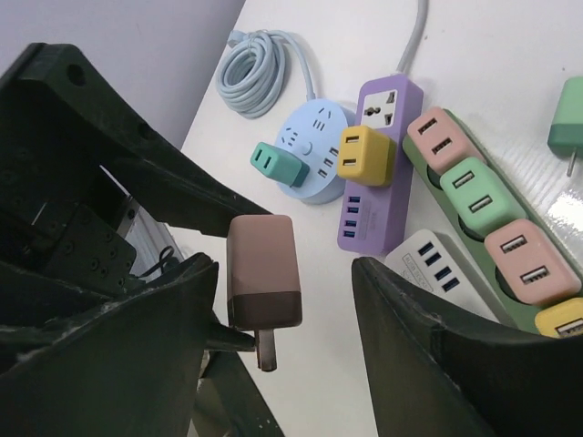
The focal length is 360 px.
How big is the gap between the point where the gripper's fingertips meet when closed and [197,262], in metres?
0.04

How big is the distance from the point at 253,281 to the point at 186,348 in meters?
0.03

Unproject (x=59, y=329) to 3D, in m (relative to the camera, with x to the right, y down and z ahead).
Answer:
(-0.044, 0.022, 0.069)

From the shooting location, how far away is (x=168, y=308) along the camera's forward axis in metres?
0.10

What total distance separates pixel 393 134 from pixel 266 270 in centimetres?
21.1

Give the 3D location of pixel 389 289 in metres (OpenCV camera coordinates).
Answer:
(0.028, 0.021, 0.100)

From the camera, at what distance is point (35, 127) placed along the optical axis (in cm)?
13.0

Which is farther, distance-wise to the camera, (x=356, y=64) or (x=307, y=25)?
(x=307, y=25)

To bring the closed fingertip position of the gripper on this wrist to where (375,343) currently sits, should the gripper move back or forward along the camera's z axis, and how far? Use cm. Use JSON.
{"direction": "back", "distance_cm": 3.8}

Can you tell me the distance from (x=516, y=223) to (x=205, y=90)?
614mm

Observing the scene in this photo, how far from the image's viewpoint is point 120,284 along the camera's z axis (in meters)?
0.18

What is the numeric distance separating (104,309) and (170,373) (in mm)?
28

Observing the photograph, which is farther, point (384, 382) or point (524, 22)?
point (524, 22)

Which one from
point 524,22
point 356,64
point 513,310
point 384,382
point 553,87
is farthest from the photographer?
point 356,64

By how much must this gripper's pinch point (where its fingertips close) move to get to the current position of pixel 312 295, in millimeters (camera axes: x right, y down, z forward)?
(27, 64, 223)

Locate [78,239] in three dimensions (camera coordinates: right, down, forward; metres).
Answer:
(-0.091, 0.010, 0.153)

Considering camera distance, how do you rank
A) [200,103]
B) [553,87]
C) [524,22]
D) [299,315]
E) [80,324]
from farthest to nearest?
[200,103] → [524,22] → [553,87] → [299,315] → [80,324]

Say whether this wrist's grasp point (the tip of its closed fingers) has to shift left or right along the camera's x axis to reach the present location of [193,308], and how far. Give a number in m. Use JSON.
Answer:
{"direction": "left", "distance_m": 0.029}

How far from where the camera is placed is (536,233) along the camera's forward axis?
179 mm

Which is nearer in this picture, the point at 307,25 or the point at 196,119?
the point at 307,25

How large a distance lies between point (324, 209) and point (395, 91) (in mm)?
136

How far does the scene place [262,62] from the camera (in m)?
0.44

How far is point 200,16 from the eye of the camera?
60.7 centimetres

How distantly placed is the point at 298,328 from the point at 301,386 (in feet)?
0.19

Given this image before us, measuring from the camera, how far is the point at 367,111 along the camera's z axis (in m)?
0.33

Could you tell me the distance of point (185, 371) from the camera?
110 mm

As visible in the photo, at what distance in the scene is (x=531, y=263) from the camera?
177 millimetres
